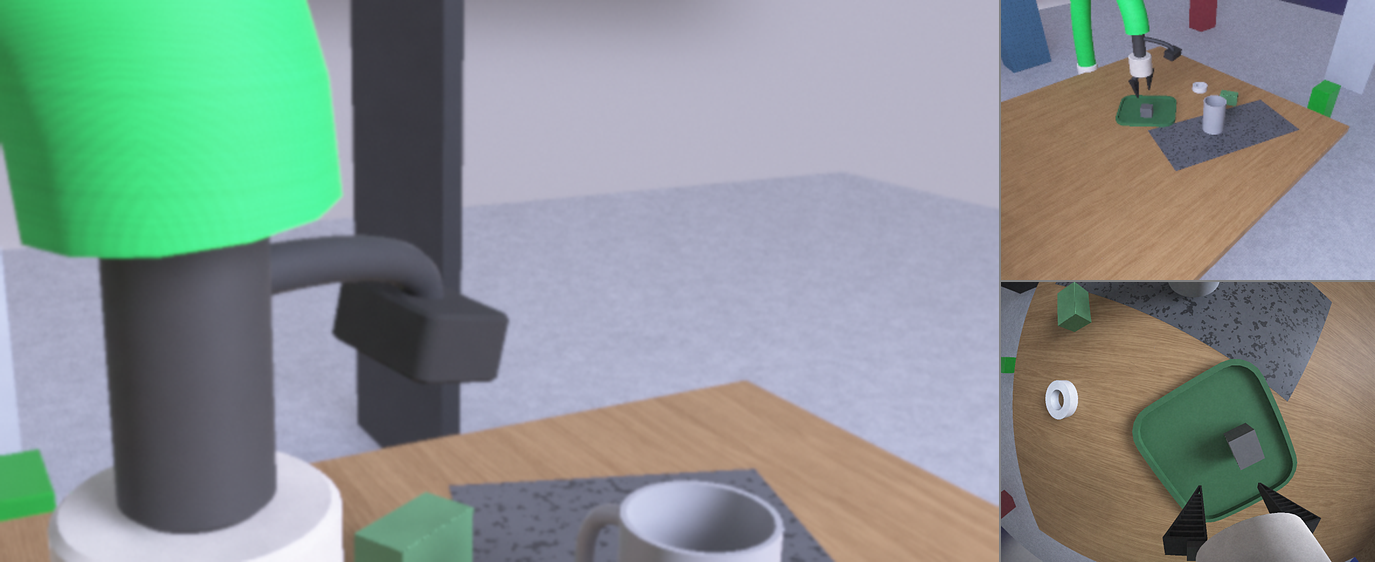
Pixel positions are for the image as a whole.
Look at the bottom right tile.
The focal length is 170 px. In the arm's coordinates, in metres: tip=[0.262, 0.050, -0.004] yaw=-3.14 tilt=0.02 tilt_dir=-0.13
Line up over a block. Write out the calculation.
Block: at (1244, 445)
Where the gripper would land: (1221, 460)
Gap right in the image ≈ 0.018 m
Gap up in the image ≈ 0.035 m
Image right, in the arm's axes = (cos(yaw), sin(yaw)) = (cos(-3.14), sin(-3.14)) = (-1.000, -0.002)
Image up, in the arm's axes = (-sin(yaw), cos(yaw)) = (0.002, -1.000)
Move = gap right × image right + gap up × image up = 0.018 × (-1.000, -0.002) + 0.035 × (0.002, -1.000) = (-0.018, -0.035) m
New position = tip + move = (0.262, 0.050) + (-0.018, -0.035) = (0.244, 0.015) m
Distance to move = √((-0.018)² + (-0.035)²) = 0.039 m
Lined up already (within 0.02 m)? 0.039 ≥ 0.02, so no
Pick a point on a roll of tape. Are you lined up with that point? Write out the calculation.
Roll of tape: at (1068, 399)
Where the gripper would land: (1221, 460)
Gap right in the image ≈ -0.220 m
Gap up in the image ≈ 0.087 m
Image right, in the arm's axes = (cos(yaw), sin(yaw)) = (cos(-3.14), sin(-3.14)) = (-1.000, -0.002)
Image up, in the arm's axes = (-sin(yaw), cos(yaw)) = (0.002, -1.000)
Move = gap right × image right + gap up × image up = -0.220 × (-1.000, -0.002) + 0.087 × (0.002, -1.000) = (0.220, -0.087) m
New position = tip + move = (0.262, 0.050) + (0.220, -0.087) = (0.482, -0.037) m
Distance to move = √(0.220² + (-0.087)²) = 0.237 m
Lined up (within 0.02 m)? 0.237 ≥ 0.02, so no
